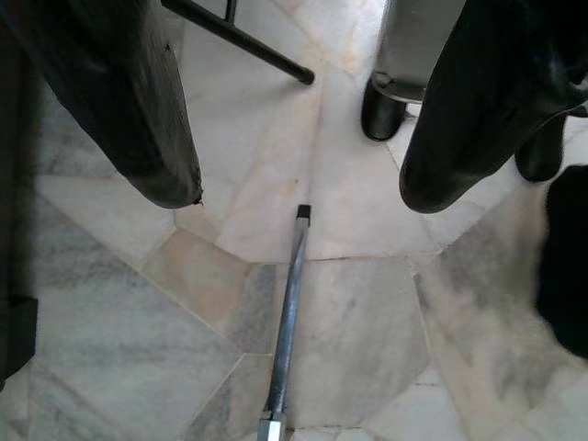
The z-distance from the camera to pixel (135, 302) is 67.5 cm.
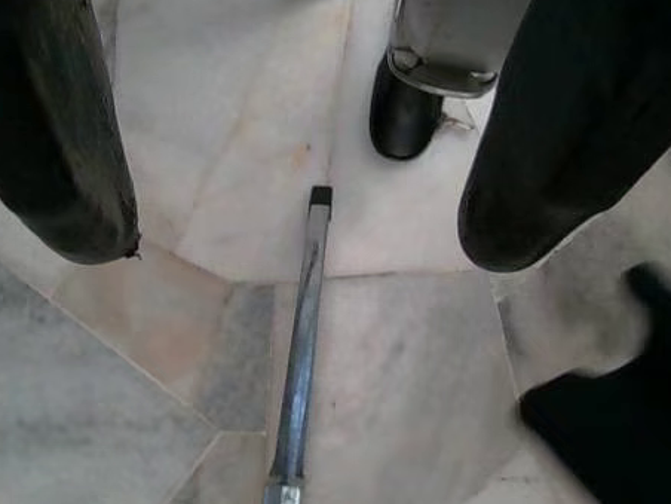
The z-distance from the camera to pixel (514, 472) is 63.9 cm.
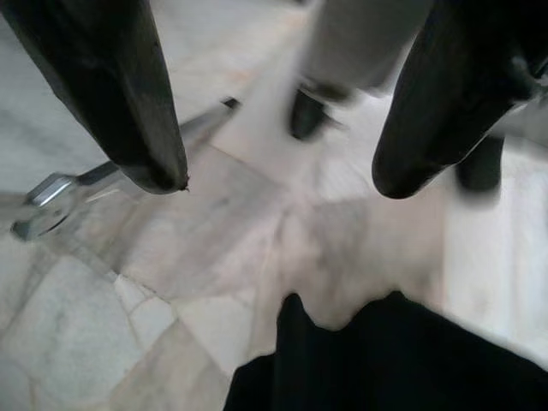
The z-distance from the camera to pixel (322, 223) is 63.5 cm.
